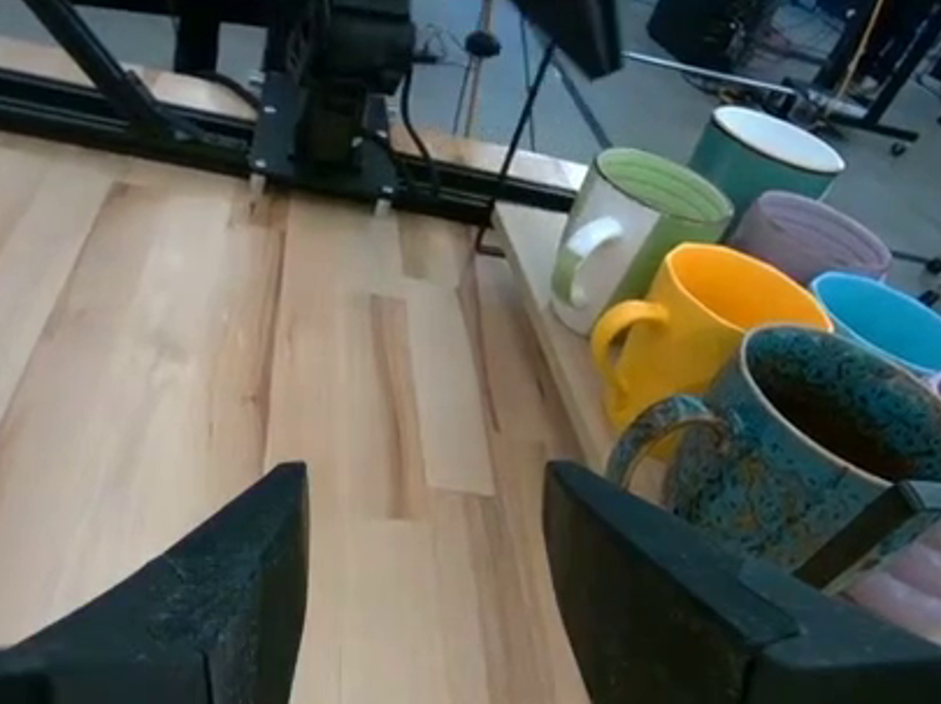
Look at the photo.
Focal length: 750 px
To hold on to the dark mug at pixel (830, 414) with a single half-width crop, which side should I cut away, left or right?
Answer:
Left.
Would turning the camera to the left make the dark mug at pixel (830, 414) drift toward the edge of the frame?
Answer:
Yes.
